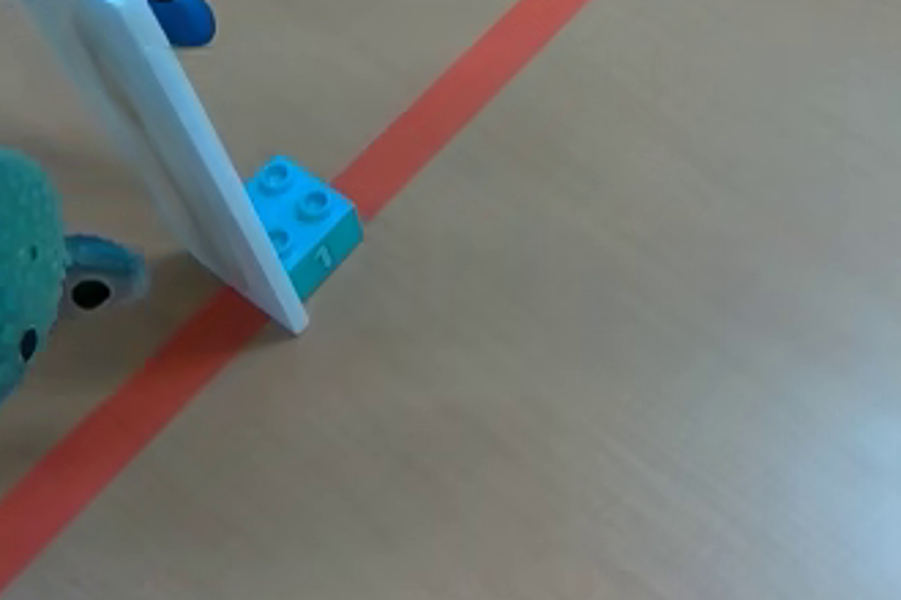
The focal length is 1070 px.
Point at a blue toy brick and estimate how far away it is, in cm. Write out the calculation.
Location: (312, 219)
Edge pixels: (278, 156), (334, 268)
Size in pixels = √((334 - 278)² + (268 - 156)²) = 125 px
Actual size ≈ 3.9 cm
Distance from the camera = focal length × actual size / size in pixels = 1070 × 3.9 / 125 = 33.4 cm
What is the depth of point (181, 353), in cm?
31.9
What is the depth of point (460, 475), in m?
0.30
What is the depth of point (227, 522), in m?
0.29
